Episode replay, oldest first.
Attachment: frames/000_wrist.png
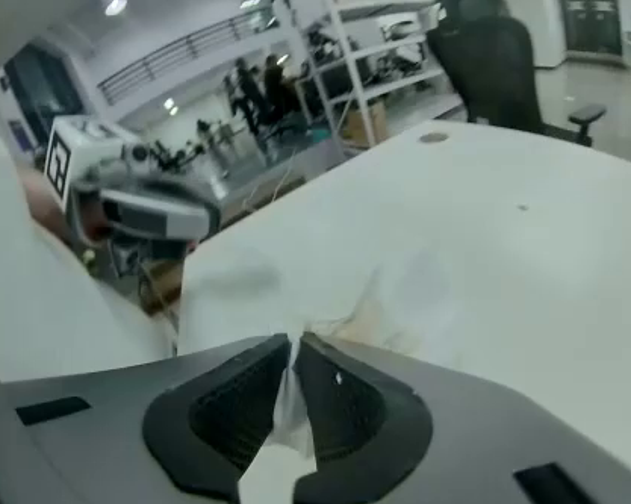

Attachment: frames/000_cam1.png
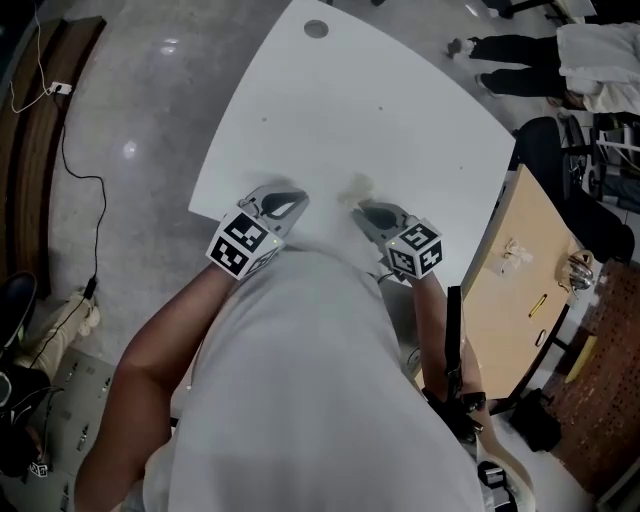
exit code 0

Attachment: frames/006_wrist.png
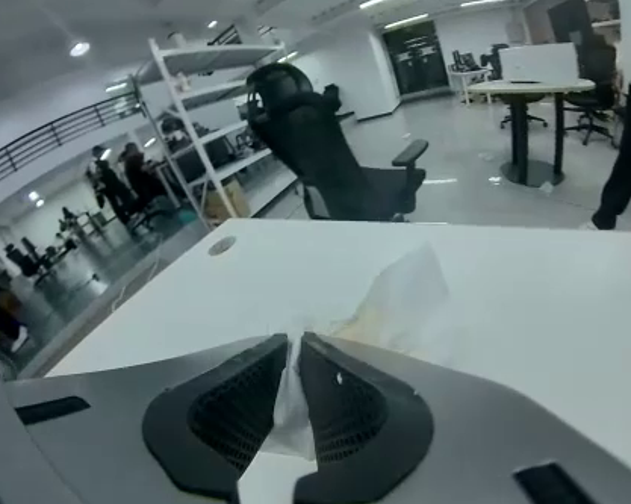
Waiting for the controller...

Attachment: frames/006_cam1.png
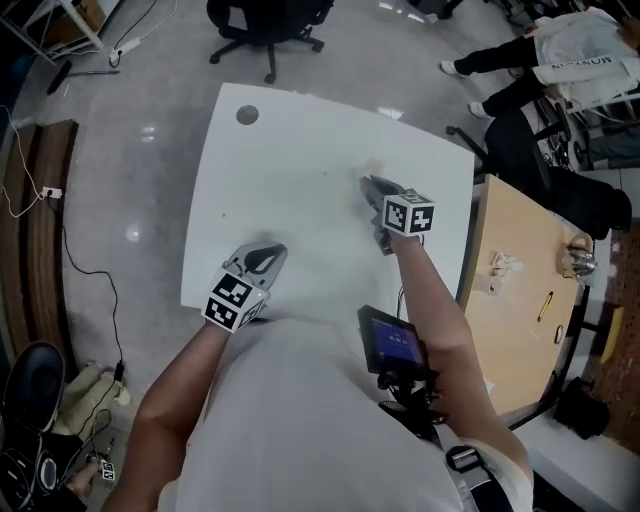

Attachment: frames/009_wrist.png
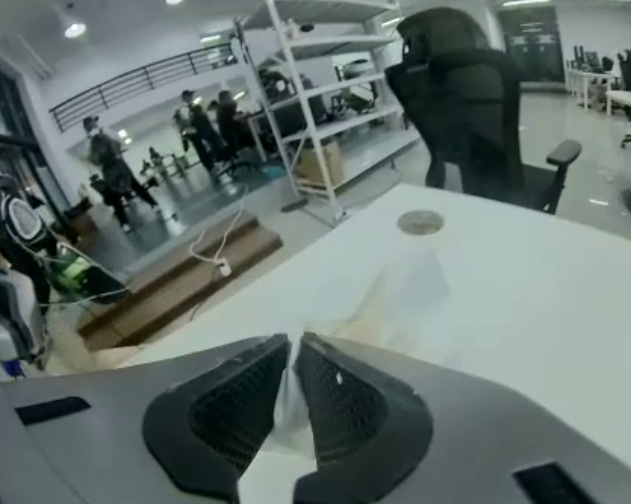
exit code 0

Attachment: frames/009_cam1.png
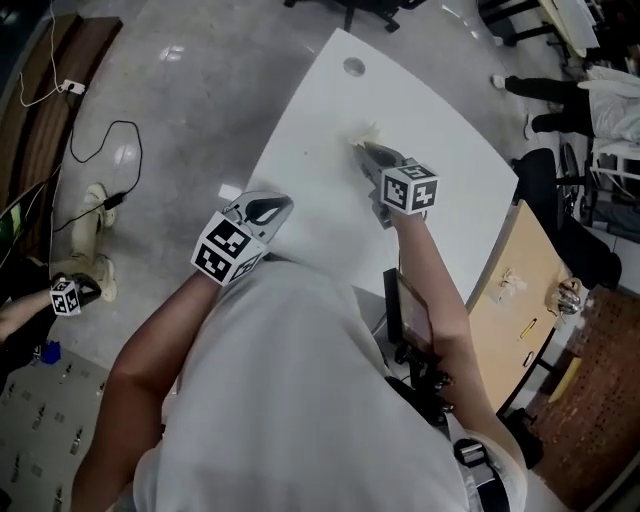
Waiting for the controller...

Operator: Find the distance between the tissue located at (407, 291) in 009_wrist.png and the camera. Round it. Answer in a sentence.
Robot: From the lens, the tissue located at (407, 291) in 009_wrist.png is about 20 centimetres away.
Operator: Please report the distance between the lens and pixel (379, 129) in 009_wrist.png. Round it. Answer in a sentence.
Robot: Looking through the camera, pixel (379, 129) in 009_wrist.png is about 337 centimetres away.
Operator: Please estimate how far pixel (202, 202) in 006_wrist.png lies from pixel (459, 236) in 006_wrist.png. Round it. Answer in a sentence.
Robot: The distance from pixel (202, 202) in 006_wrist.png to pixel (459, 236) in 006_wrist.png is 246 centimetres.
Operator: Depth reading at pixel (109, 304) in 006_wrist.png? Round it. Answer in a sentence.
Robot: The picture puts pixel (109, 304) in 006_wrist.png at a depth of 162 centimetres.
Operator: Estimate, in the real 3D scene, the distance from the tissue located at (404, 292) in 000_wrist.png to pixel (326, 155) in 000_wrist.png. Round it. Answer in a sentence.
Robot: The 3D distance between the tissue located at (404, 292) in 000_wrist.png and pixel (326, 155) in 000_wrist.png comes to 258 centimetres.
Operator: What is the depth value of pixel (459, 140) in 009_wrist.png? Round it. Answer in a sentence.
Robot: The range from the camera to pixel (459, 140) in 009_wrist.png is 62 centimetres.
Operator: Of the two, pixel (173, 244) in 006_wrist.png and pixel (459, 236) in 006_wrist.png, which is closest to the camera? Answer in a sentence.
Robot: The nearer to the camera, of pixel (173, 244) in 006_wrist.png and pixel (459, 236) in 006_wrist.png, is pixel (459, 236) in 006_wrist.png.
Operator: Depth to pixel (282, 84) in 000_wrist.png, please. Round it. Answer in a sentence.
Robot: The range from the camera to pixel (282, 84) in 000_wrist.png is 284 centimetres.
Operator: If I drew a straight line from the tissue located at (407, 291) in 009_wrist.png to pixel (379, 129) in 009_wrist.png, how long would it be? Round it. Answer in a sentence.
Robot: The actual distance between the tissue located at (407, 291) in 009_wrist.png and pixel (379, 129) in 009_wrist.png is close to 386 centimetres.
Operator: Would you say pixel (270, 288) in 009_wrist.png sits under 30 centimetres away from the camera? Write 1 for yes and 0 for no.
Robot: 1
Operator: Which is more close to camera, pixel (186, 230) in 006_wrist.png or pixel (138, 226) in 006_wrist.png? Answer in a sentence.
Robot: Looking at pixel (186, 230) in 006_wrist.png and pixel (138, 226) in 006_wrist.png, what sits nearer the lens is pixel (186, 230) in 006_wrist.png.
